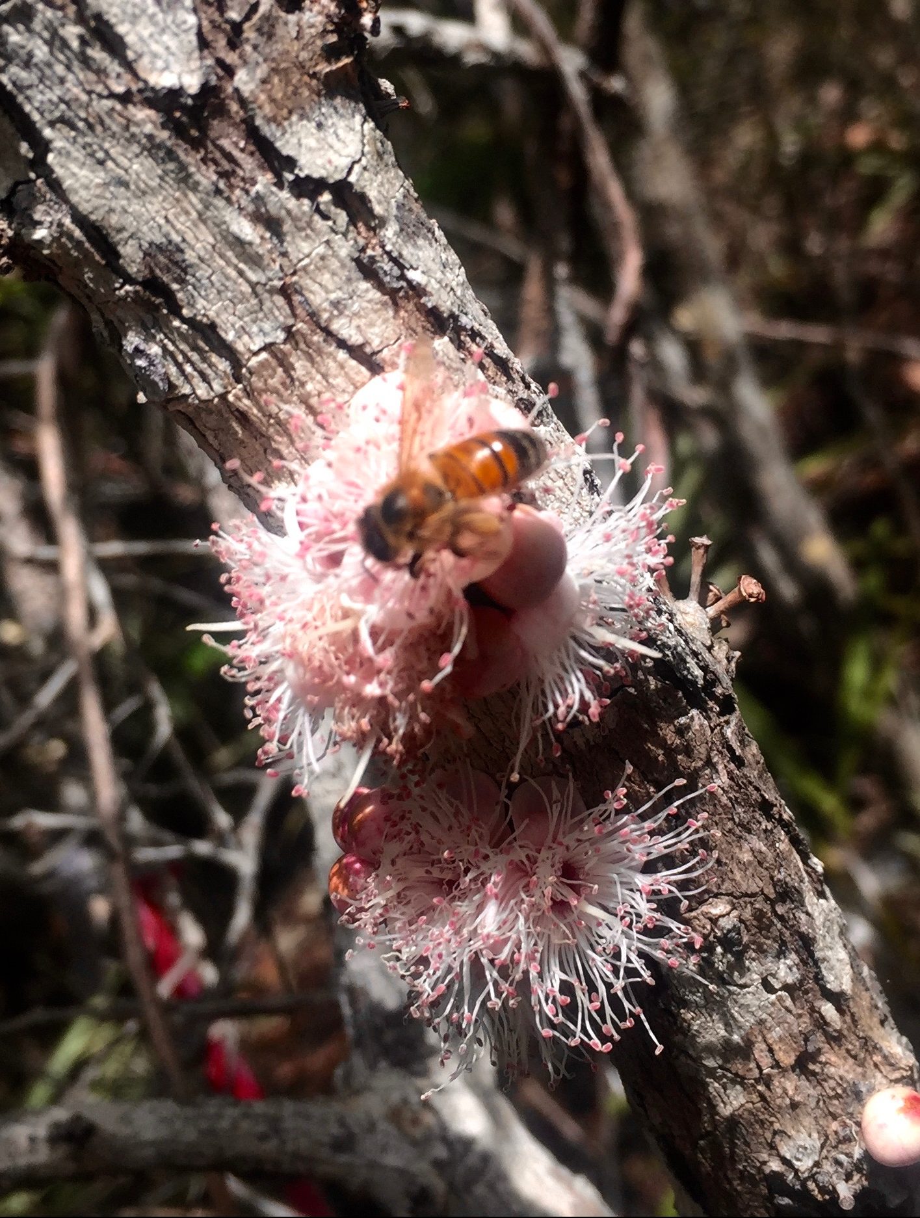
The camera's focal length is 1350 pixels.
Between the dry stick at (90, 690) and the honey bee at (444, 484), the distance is 9.7 centimetres.
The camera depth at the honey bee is 8.6 centimetres.
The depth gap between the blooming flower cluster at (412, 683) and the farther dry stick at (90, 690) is 8.1 centimetres.
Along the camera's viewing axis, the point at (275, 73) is 8.7 centimetres out.
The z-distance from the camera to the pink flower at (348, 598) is 9.0 centimetres.
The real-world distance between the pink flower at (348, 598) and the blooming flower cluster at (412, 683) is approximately 0.7 centimetres.
